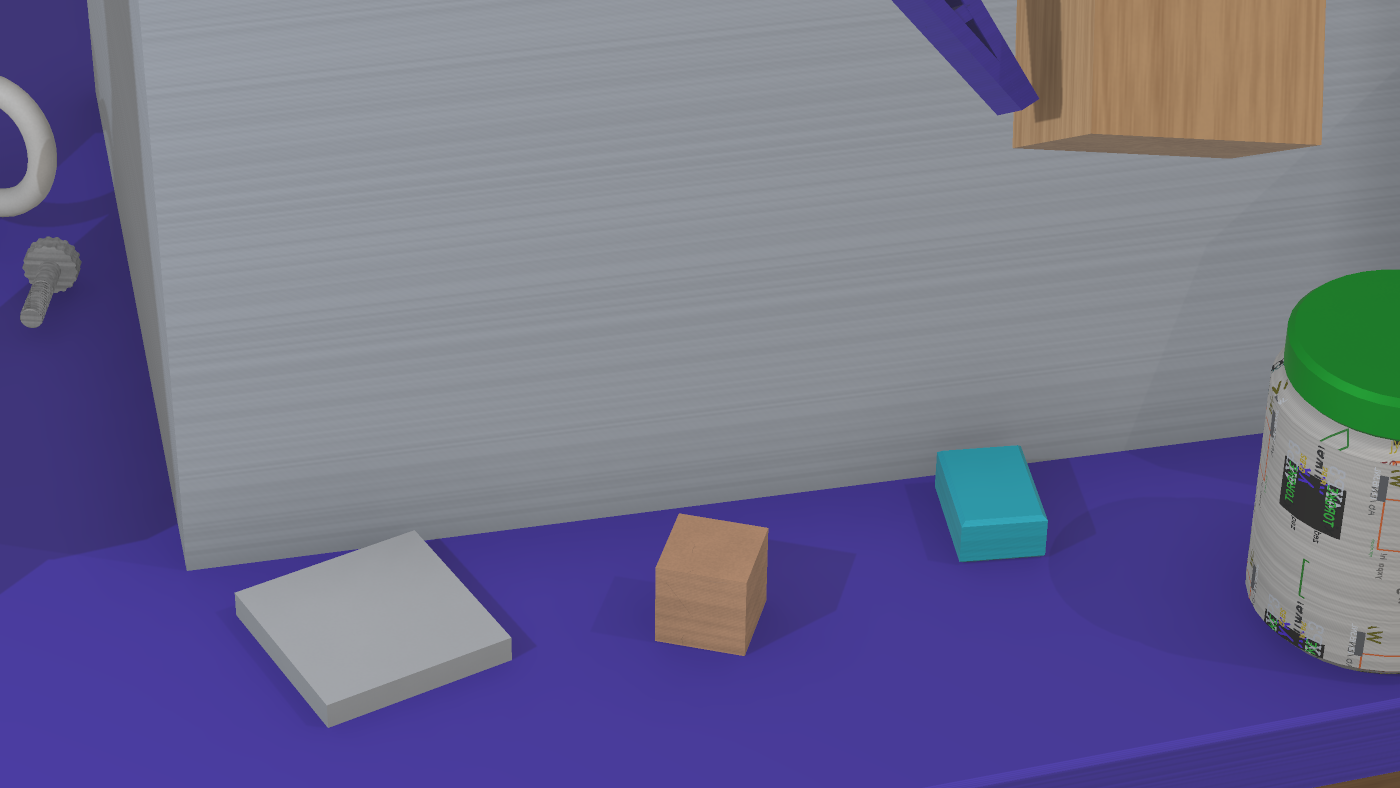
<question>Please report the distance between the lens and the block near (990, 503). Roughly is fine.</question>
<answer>About 116 cm.</answer>
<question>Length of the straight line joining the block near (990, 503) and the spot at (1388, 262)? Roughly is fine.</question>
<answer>About 16 cm.</answer>
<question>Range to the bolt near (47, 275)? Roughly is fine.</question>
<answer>About 127 cm.</answer>
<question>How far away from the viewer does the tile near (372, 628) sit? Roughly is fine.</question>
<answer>About 112 cm.</answer>
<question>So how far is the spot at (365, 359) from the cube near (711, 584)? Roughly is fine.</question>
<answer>About 13 cm.</answer>
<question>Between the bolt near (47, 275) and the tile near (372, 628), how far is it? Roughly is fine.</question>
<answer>About 22 cm.</answer>
